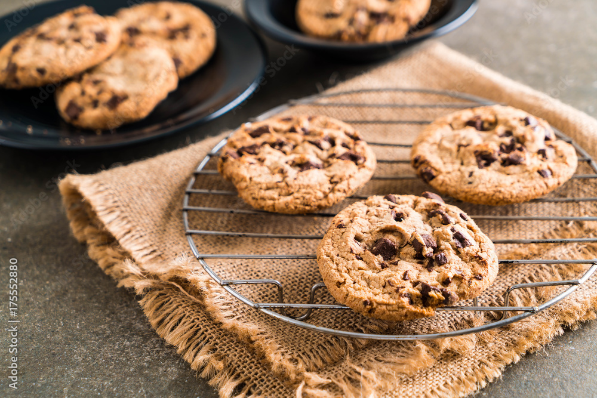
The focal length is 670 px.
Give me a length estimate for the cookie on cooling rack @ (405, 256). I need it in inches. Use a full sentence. The estimate for the length of the cookie on cooling rack @ (405, 256) is 3.3 inches.
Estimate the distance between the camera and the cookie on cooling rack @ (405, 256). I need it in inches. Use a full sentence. The estimated depth of the cookie on cooling rack @ (405, 256) from the camera is 12.3 inches.
